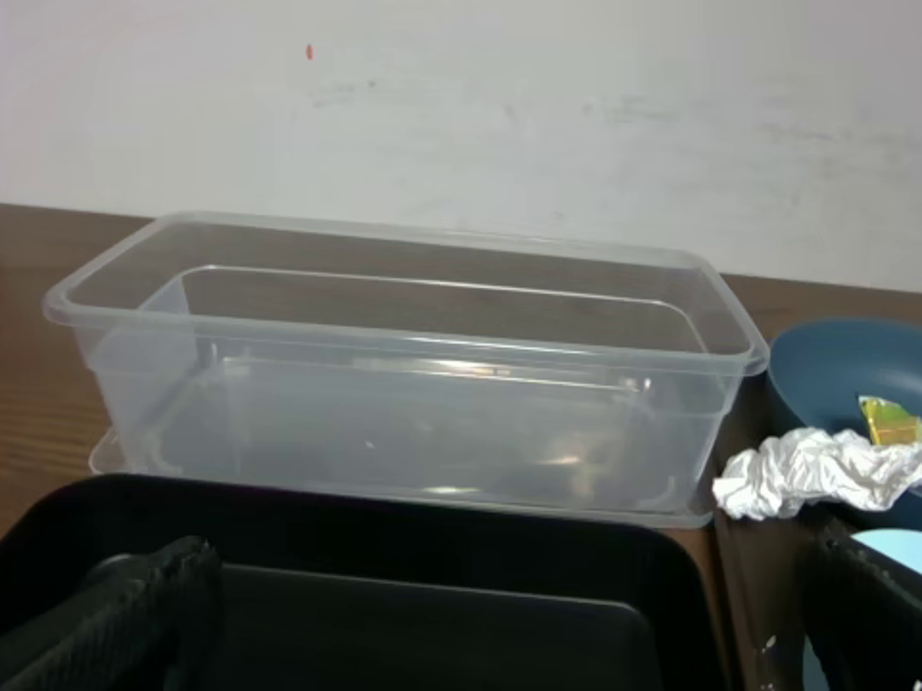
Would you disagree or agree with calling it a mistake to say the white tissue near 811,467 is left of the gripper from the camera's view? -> Agree
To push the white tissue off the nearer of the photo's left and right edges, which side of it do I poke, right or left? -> Left
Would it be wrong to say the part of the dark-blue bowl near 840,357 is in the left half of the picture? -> Yes
